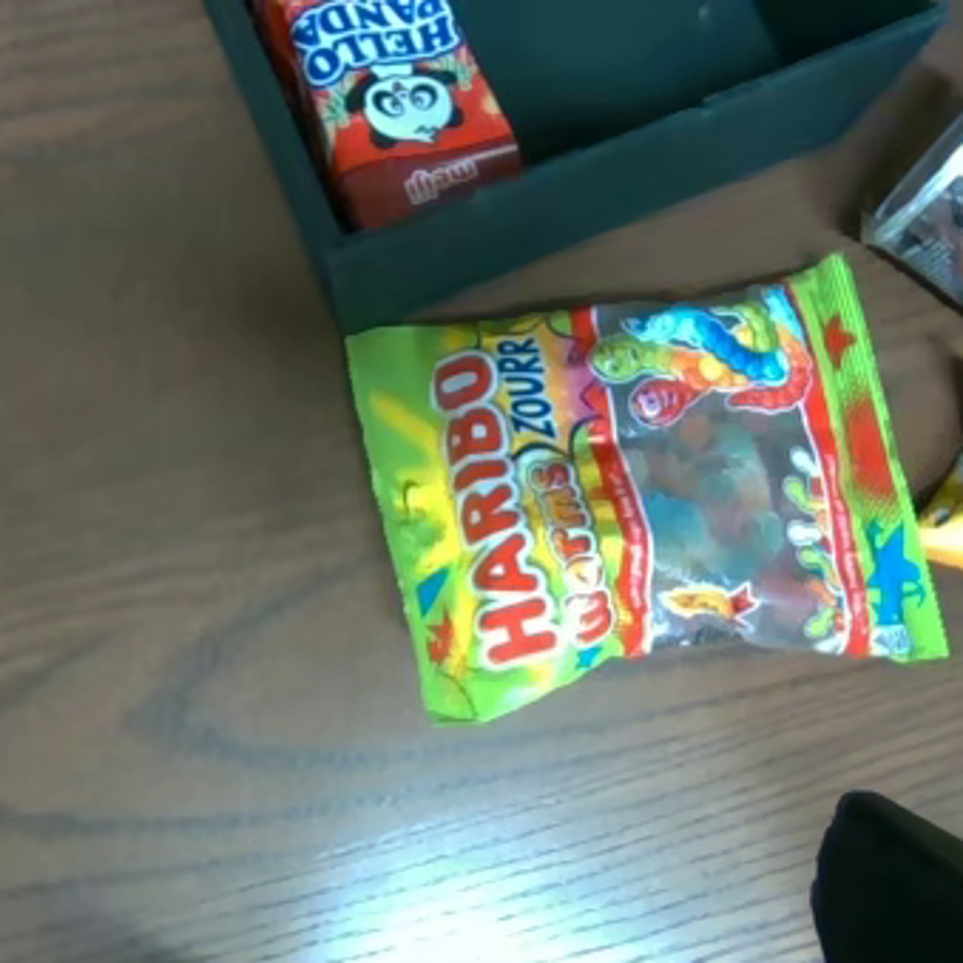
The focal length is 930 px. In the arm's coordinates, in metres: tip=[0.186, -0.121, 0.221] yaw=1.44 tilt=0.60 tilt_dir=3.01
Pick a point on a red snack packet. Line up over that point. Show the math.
Red snack packet: pixel (416, 129)
Spot straight below the gripper: (382, 701)
Offset right in the image ~ 0.007 m
Offset up in the image ~ 0.182 m
Image right, in the arm's axes = (cos(yaw), sin(yaw)) = (cos(1.44), sin(1.44)) = (0.130, 0.991)
Image up, in the arm's axes = (-sin(yaw), cos(yaw)) = (-0.991, 0.130)
Move = offset right * image right + offset up * image up = 0.007 * (0.130, 0.991) + 0.182 * (-0.991, 0.130) = (-0.179, 0.031) m
Goal = tip + move = (0.186, -0.121) + (-0.179, 0.031) = (0.007, -0.090) m
Length of the move = sqrt((-0.179)**2 + 0.031**2) = 0.182 m
Already lined up (within 0.02 m)? 0.182 >= 0.02, so no
